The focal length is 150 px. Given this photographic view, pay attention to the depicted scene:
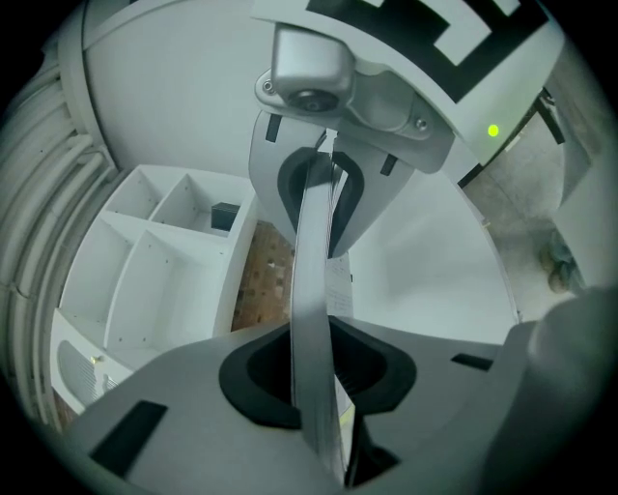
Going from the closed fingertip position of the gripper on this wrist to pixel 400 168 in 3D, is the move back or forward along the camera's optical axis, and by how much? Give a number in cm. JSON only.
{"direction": "back", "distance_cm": 4.2}

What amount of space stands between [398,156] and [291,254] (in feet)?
2.39

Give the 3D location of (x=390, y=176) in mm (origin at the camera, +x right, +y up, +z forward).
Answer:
(45, 39, 73)

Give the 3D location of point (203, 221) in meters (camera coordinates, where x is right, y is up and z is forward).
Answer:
(-0.530, 0.115, 0.620)

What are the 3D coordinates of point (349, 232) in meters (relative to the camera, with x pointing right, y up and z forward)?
(0.028, 0.009, 0.106)

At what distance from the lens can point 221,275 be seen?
0.33 metres

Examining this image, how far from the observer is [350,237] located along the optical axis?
0.11m

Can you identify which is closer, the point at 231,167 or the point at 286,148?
the point at 286,148

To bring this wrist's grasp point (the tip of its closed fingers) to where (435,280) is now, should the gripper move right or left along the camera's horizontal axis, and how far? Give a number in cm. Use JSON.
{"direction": "right", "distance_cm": 29.7}

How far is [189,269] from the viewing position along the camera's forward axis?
508 mm

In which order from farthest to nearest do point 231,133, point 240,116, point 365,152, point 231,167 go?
point 231,167
point 231,133
point 240,116
point 365,152

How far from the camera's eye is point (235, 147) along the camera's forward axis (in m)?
0.69

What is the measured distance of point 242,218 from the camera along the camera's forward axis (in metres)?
0.44

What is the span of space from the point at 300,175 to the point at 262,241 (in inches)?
27.18

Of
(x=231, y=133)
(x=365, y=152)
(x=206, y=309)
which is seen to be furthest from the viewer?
(x=231, y=133)

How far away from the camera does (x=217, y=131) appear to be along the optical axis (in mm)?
596

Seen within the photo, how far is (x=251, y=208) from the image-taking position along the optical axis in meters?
0.51

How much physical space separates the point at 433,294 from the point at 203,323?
2.429ft

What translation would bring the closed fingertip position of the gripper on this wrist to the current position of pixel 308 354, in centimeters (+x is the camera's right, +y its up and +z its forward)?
(-0.9, -0.5, -4.2)

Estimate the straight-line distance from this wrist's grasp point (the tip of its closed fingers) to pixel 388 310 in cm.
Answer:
42.7

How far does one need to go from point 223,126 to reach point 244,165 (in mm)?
266

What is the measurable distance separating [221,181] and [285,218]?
57.6 cm

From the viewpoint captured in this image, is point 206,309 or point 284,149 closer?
point 284,149

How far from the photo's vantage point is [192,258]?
0.48 meters

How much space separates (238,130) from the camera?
611mm

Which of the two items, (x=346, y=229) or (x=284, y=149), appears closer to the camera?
(x=284, y=149)

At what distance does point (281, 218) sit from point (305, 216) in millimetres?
19
